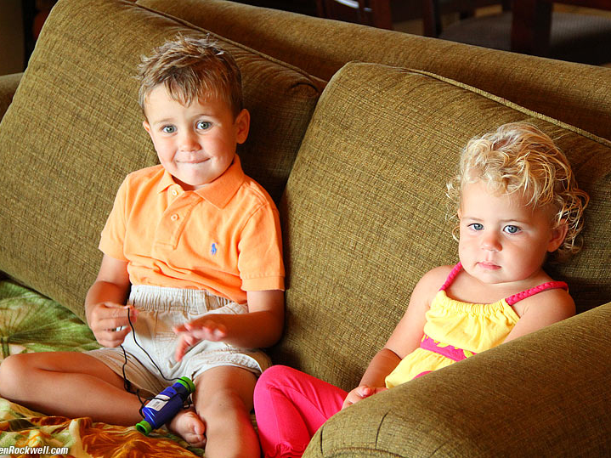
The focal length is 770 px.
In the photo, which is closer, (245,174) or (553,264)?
(553,264)

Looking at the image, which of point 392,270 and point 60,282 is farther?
point 60,282

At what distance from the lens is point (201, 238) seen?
1.58 m

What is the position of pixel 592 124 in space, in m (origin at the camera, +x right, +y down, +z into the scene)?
(0.54, -0.20, 1.45)

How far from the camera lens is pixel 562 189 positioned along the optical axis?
1.18m

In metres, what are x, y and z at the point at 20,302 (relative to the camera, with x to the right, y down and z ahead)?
(-0.69, 0.18, 1.87)

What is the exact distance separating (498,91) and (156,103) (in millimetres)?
704

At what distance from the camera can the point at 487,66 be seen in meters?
1.65

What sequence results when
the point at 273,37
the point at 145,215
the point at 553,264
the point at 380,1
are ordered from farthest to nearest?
the point at 380,1
the point at 273,37
the point at 145,215
the point at 553,264

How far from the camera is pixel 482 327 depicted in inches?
48.1

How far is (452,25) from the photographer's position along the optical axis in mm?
3261

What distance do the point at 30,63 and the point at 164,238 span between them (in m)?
0.71

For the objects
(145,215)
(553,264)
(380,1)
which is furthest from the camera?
(380,1)

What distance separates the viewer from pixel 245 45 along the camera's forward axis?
2074 mm

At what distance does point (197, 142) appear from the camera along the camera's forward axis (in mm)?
1545

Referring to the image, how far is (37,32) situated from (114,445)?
10.8 feet

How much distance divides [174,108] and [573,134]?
75 cm

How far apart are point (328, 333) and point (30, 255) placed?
82 cm

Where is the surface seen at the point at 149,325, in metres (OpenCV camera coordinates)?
(-0.31, 0.19, 1.56)

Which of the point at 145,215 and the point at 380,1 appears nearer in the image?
the point at 145,215

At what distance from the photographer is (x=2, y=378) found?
1.50 metres

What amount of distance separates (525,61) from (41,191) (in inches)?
45.4

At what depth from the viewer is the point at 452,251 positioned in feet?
4.33
